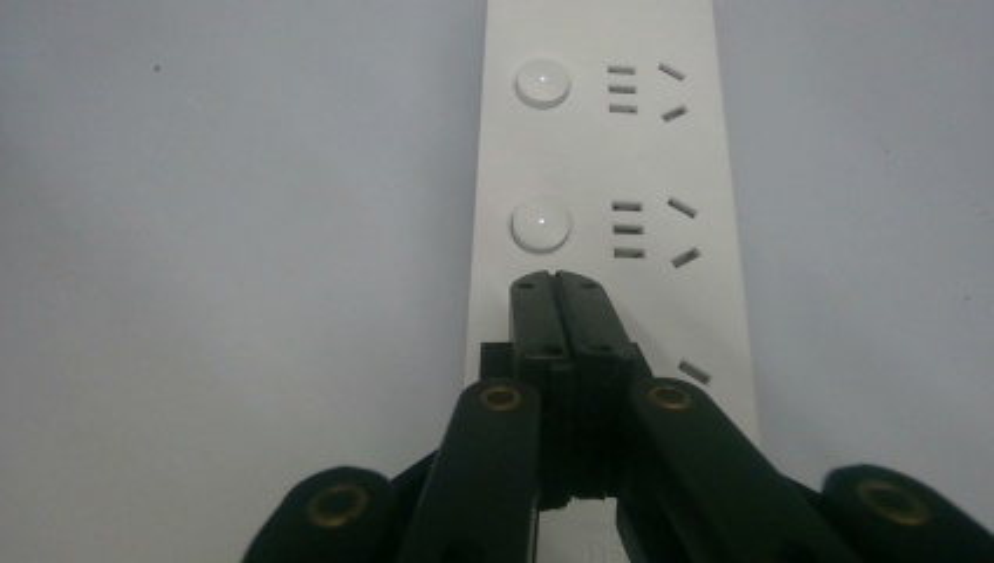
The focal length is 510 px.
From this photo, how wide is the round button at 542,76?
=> 1.5 centimetres
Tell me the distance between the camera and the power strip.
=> 13.7 centimetres
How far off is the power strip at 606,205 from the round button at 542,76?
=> 4.3 centimetres
